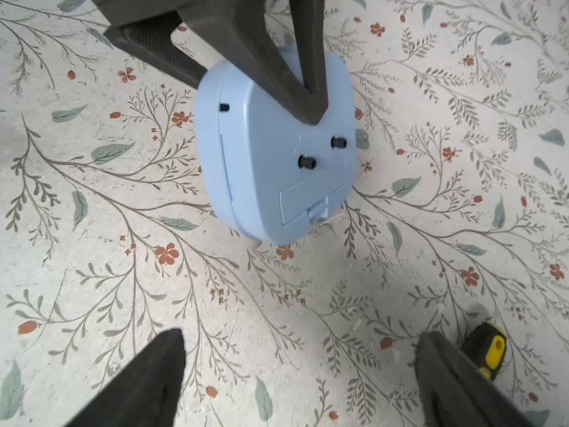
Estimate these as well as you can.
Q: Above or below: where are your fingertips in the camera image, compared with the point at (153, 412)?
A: The fingertips appear above the point at (153, 412) in the camera image.
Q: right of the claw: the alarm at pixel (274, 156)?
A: No.
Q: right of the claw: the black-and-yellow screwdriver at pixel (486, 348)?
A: Yes.
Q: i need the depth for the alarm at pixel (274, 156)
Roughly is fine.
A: About 5 in from the camera.
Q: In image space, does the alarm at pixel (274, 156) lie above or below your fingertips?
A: In the image, the alarm at pixel (274, 156) is above the fingertips.
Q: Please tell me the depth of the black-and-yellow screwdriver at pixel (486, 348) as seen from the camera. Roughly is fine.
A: I'd estimate 9 in.
